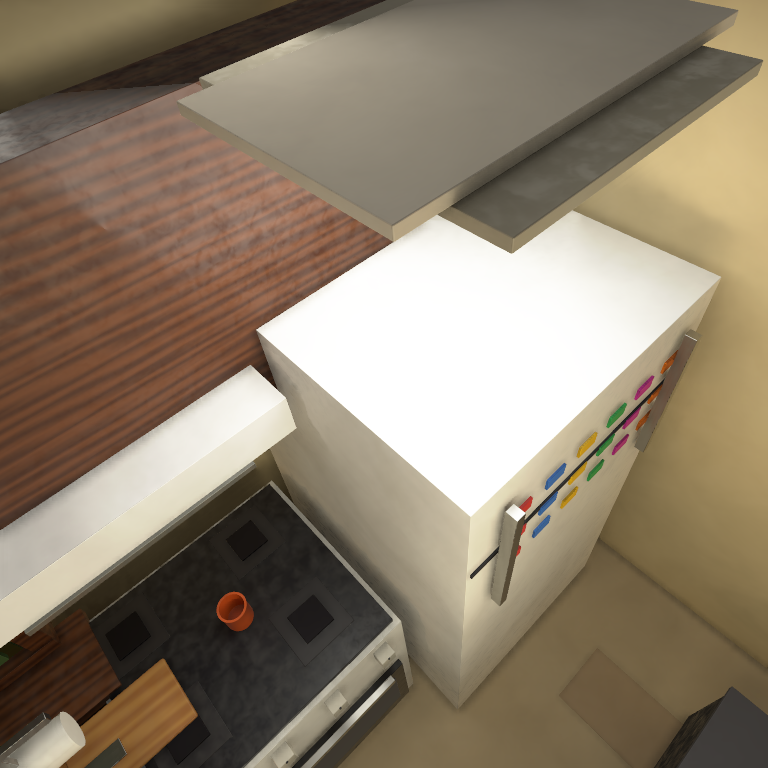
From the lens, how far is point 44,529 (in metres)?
1.316

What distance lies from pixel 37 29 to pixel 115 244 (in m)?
0.525

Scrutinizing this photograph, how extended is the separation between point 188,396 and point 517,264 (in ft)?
3.185

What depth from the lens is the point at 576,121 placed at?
25.70 inches

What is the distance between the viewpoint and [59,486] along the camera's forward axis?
1.371 meters

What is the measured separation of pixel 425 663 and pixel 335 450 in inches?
57.79

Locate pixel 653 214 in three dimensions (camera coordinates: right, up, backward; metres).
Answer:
(0.830, 0.522, -1.757)

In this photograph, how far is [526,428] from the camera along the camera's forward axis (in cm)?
125.9

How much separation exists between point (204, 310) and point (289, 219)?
30.5 cm

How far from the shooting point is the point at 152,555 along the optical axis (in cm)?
243.7

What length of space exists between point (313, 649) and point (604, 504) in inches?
49.34

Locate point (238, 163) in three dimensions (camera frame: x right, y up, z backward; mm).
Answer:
(-314, 476, -1231)

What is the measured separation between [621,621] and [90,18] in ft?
10.229

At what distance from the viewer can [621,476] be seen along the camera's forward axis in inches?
86.67

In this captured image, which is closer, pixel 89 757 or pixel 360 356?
pixel 360 356

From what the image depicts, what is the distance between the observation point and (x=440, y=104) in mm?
679

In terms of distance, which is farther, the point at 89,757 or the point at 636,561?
the point at 636,561

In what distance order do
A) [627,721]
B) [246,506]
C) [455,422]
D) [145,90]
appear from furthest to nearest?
[627,721] > [246,506] > [455,422] > [145,90]

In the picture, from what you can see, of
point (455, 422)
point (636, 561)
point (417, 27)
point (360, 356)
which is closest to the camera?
point (417, 27)

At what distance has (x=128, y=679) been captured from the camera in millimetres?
1943

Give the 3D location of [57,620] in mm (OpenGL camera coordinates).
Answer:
(-1289, -934, -2254)

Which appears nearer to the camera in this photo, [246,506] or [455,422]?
[455,422]

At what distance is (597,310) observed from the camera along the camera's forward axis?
4.824ft
